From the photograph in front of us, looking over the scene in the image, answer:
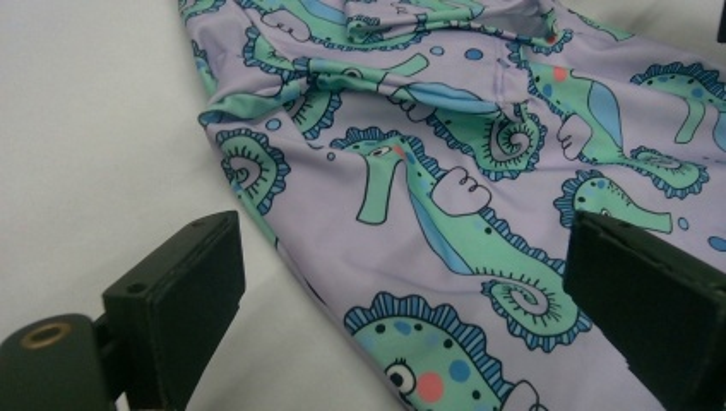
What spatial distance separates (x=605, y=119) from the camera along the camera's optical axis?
0.188 m

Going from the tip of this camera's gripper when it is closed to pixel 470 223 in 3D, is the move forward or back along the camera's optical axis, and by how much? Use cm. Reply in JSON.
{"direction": "forward", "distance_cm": 3.5}

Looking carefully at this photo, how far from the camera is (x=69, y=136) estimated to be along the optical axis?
13.5 cm

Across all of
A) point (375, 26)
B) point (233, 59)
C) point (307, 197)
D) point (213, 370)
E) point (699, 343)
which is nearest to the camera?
point (699, 343)

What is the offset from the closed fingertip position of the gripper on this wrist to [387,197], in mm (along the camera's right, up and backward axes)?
(-1, 9, -19)

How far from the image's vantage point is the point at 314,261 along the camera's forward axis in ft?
0.395

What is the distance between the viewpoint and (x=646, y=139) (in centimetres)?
19.6

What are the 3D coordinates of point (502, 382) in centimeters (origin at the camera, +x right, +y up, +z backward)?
(4.3, -5.5, -11.3)

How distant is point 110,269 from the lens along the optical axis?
0.375ft

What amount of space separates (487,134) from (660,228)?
0.278 feet

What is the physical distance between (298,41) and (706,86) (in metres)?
0.230

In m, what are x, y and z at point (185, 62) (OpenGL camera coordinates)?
(-0.079, 0.064, -0.165)

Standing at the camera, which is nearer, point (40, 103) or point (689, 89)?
point (40, 103)

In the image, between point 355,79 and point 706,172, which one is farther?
point 706,172

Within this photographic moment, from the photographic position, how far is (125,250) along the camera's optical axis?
11.8 cm

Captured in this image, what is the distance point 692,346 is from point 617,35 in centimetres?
23.3

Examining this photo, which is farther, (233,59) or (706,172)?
(706,172)

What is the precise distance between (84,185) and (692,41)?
38.1 cm

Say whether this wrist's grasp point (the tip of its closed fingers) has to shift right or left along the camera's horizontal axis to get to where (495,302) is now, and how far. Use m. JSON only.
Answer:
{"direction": "right", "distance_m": 0.034}

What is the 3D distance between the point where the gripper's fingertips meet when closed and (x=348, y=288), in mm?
25

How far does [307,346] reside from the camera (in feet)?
0.374

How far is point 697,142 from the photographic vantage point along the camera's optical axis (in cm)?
20.3

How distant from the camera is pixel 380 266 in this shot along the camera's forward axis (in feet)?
0.403

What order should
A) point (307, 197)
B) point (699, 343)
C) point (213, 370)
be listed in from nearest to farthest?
point (699, 343)
point (213, 370)
point (307, 197)

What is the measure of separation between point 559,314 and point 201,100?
0.530 feet

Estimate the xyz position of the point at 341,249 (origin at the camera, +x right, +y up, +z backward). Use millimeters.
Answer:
(-7, -15, -123)

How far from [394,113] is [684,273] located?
0.387ft
